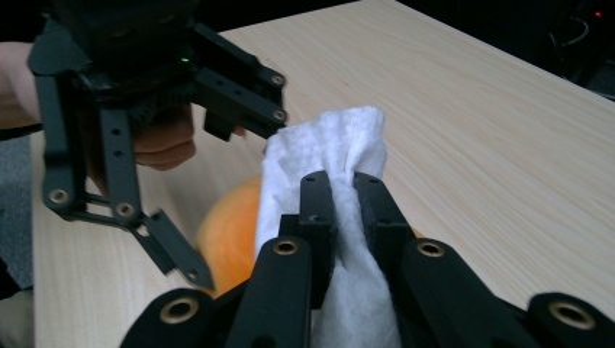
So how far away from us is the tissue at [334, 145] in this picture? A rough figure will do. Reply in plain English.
The distance between the camera and the tissue at [334, 145] comes out to 0.13 m.
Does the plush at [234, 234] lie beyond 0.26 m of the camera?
No.
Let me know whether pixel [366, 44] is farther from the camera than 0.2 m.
Yes.
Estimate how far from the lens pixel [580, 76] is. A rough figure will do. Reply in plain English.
Seen from the camera, pixel [580, 76] lies at a depth of 1.38 m.
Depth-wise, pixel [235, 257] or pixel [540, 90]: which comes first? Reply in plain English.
From the camera's viewpoint, the closer of pixel [235, 257] and pixel [540, 90] is pixel [235, 257].
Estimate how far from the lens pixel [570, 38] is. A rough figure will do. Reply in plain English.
From where the picture was taken, pixel [570, 38] is about 1.40 m away.
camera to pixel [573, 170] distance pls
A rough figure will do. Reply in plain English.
In camera coordinates, pixel [573, 170] has a depth of 0.30 m.
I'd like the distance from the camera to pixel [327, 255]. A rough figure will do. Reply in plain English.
Seen from the camera, pixel [327, 255] lies at a depth of 0.08 m.
